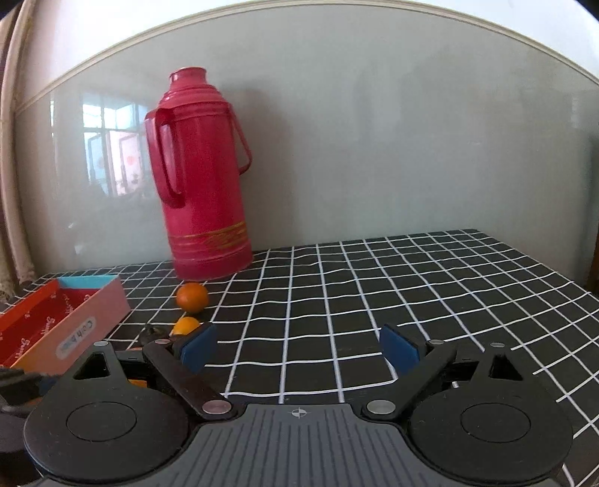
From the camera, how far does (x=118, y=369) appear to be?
0.213 ft

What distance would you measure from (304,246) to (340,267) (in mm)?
126

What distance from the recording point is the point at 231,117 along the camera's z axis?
413 mm

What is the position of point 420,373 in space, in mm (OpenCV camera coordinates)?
(34, 32, 68)

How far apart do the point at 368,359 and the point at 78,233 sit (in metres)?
0.743

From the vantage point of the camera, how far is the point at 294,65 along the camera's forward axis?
1.522ft

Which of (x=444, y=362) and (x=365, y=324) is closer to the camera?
(x=444, y=362)

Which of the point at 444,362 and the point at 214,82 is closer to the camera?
the point at 444,362

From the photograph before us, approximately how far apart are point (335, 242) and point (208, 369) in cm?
37.4

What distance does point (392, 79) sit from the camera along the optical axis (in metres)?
0.468

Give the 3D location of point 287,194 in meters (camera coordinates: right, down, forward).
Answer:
(-0.020, -0.126, 0.547)

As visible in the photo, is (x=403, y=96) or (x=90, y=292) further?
(x=403, y=96)

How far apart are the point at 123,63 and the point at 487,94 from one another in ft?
2.832

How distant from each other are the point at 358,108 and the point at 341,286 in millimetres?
361

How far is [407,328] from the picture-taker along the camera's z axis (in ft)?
0.879

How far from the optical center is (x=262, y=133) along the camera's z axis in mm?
508

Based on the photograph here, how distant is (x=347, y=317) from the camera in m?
0.305

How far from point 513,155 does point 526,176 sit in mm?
71

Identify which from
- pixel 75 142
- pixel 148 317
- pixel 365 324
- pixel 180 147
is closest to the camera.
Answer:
pixel 365 324

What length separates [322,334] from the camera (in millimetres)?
280

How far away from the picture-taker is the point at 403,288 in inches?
13.76

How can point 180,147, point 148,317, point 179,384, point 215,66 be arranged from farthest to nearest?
point 215,66 > point 180,147 > point 148,317 > point 179,384

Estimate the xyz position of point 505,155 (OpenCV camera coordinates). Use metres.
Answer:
(0.505, -0.249, 0.506)
